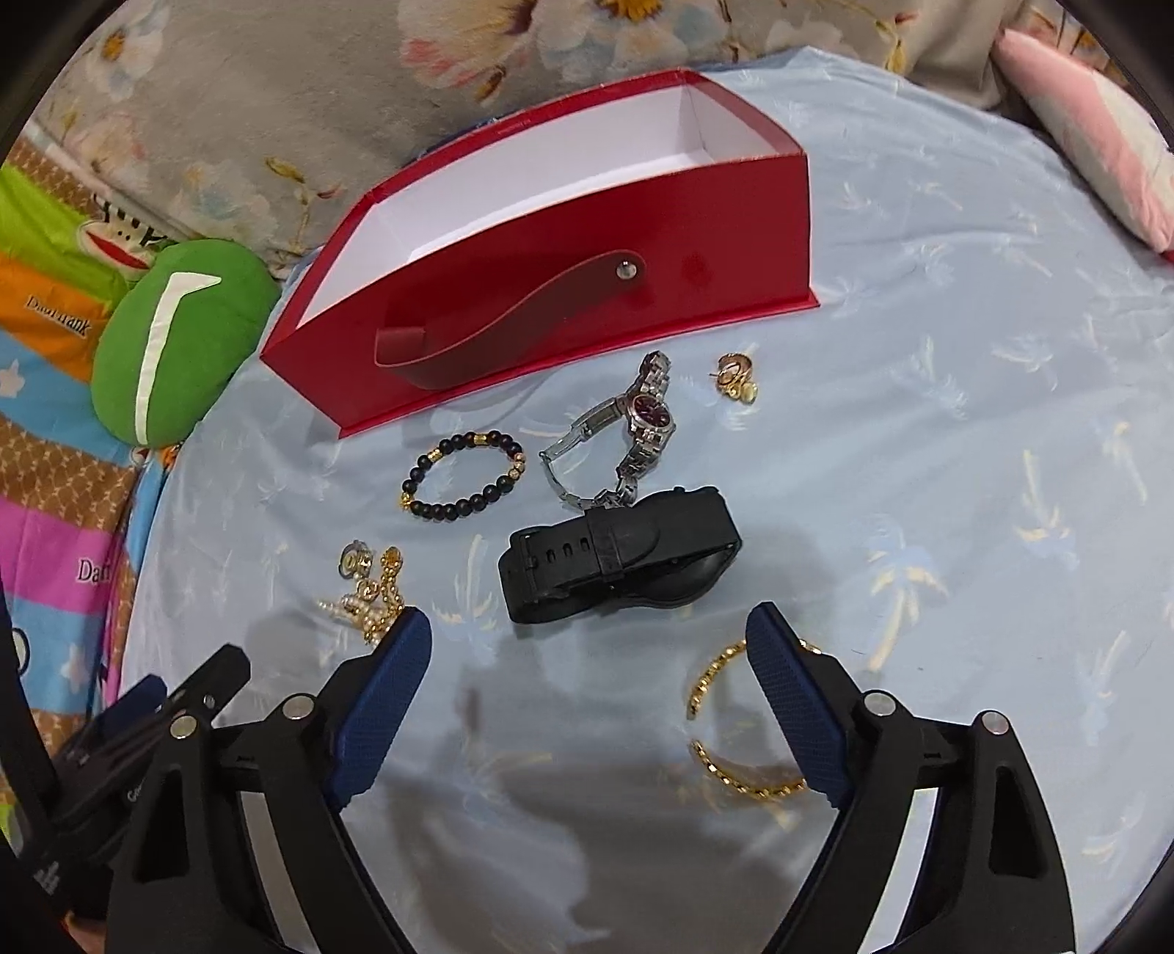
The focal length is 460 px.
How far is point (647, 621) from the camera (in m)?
0.168
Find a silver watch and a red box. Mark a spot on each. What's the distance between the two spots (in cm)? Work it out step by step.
Silver watch: pixel (650, 419), depth: about 20.0 cm
Red box: pixel (621, 213), depth: about 17.0 cm
Gap across the image: about 8.9 cm
Depth gap = 20.0 - 17.0 = 3.0 cm
Distance = sqrt(gap across the image^2 + depth gap^2) = sqrt(8.9^2 + 3.0^2) = 9.4 cm
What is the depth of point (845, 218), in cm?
23.6
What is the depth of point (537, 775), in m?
0.151
